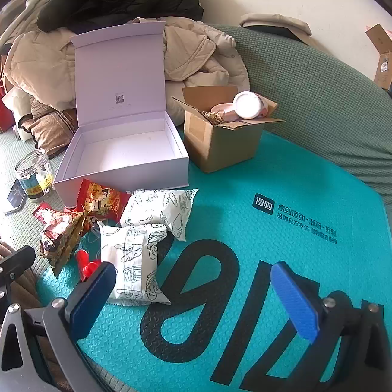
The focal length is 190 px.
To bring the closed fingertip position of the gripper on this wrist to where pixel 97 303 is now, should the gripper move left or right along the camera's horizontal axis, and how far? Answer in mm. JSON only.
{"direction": "left", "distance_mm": 49}

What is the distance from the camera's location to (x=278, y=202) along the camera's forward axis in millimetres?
317

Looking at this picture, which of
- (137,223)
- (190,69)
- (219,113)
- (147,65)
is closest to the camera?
(137,223)

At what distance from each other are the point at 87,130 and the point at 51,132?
122mm

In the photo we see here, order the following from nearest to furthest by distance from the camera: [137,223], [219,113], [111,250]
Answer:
[111,250] → [137,223] → [219,113]

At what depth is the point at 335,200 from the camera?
0.341m

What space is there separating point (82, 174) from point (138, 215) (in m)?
0.197

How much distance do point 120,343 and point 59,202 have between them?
264mm

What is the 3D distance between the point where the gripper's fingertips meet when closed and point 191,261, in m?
0.112

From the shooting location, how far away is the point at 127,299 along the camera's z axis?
173 mm

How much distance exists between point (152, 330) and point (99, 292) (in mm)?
134

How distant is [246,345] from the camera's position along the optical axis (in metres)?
0.158

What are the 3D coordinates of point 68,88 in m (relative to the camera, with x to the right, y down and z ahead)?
(-0.303, -0.268, 0.311)

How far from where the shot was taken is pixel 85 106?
35.2 cm

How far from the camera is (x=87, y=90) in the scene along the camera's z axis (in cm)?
33.7

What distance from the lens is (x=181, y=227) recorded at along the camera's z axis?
0.233m

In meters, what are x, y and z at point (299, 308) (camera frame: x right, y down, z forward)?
(0.048, 0.051, 0.064)

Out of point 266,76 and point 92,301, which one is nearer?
point 92,301

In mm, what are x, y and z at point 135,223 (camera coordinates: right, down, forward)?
(-75, 34, 219)

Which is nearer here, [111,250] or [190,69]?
[111,250]

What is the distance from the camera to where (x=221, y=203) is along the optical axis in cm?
30.2

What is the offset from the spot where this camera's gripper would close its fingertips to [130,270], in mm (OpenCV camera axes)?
(-67, 30, 45)

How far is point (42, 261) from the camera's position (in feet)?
0.648

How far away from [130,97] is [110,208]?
29.2 centimetres

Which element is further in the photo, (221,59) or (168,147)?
(221,59)

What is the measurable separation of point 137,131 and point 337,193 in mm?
517

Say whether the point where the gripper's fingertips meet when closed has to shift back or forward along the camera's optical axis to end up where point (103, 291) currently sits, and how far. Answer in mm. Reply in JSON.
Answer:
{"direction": "back", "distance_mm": 45}
